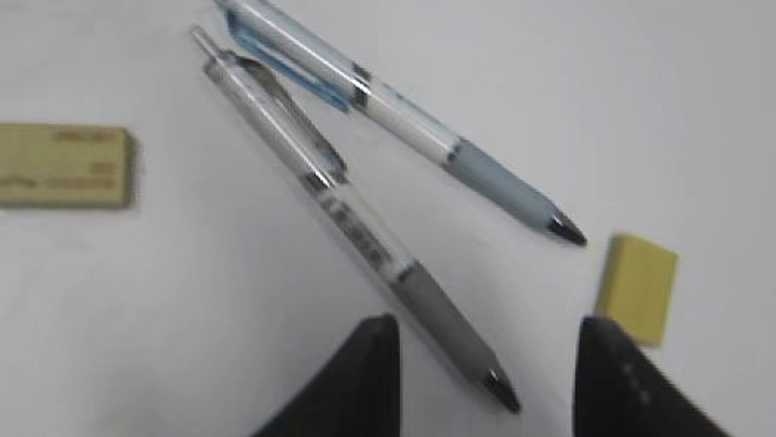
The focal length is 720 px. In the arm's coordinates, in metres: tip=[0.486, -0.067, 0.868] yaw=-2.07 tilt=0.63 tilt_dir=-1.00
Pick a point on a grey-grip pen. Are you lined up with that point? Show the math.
Grey-grip pen: pixel (354, 223)
Going straight down, the gripper lands at: (368, 349)
Error right in the picture ≈ -0.007 m
Error up in the picture ≈ 0.037 m
Picture right, in the arm's axes = (cos(yaw), sin(yaw)) = (cos(-2.07), sin(-2.07)) = (-0.479, -0.878)
Picture up, in the arm's axes = (-sin(yaw), cos(yaw)) = (0.878, -0.479)
Move = error right × picture right + error up × picture up = -0.007 × (-0.479, -0.878) + 0.037 × (0.878, -0.479) = (0.036, -0.012) m
Target = tip + move = (0.486, -0.067) + (0.036, -0.012) = (0.522, -0.079) m
Distance to move = √(0.036² + (-0.012)²) = 0.038 m
Lined up (within 0.02 m)? 0.038 ≥ 0.02, so no
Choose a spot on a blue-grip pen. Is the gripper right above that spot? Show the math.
Blue-grip pen: pixel (388, 108)
Going straight down, the gripper lands at: (368, 349)
Error right in the picture ≈ 0.003 m
Error up in the picture ≈ 0.074 m
Picture right, in the arm's axes = (cos(yaw), sin(yaw)) = (cos(-2.07), sin(-2.07)) = (-0.479, -0.878)
Picture up, in the arm's axes = (-sin(yaw), cos(yaw)) = (0.878, -0.479)
Move = error right × picture right + error up × picture up = 0.003 × (-0.479, -0.878) + 0.074 × (0.878, -0.479) = (0.064, -0.038) m
Target = tip + move = (0.486, -0.067) + (0.064, -0.038) = (0.550, -0.105) m
Distance to move = √(0.064² + (-0.038)²) = 0.074 m
Lined up (within 0.02 m)? 0.074 ≥ 0.02, so no
